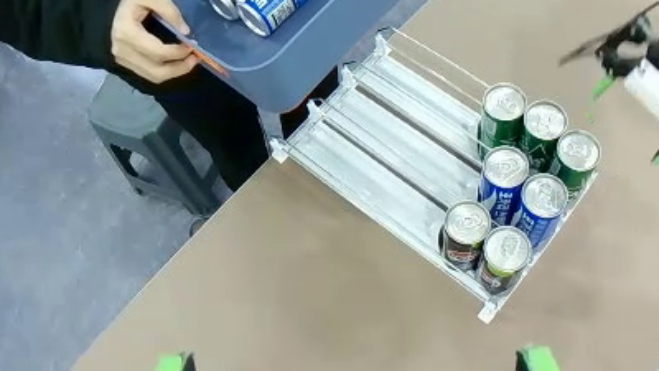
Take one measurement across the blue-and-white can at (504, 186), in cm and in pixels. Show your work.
Physical span ≈ 4.6 cm
Opposite edges: (482, 179), (521, 191)
Span in pixels = √((521 − 482)² + (191 − 179)²) = 41 px
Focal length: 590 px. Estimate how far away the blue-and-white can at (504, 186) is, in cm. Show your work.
Distance = focal length × physical span / span in pixels = 590 × 4.6 / 41 = 66.2 cm
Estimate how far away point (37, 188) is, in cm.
191.1
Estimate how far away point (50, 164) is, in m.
1.951
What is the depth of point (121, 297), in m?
1.712
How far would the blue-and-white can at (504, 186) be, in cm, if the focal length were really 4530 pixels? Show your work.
Distance = focal length × physical span / span in pixels = 4530 × 4.6 / 41 = 508.2 cm
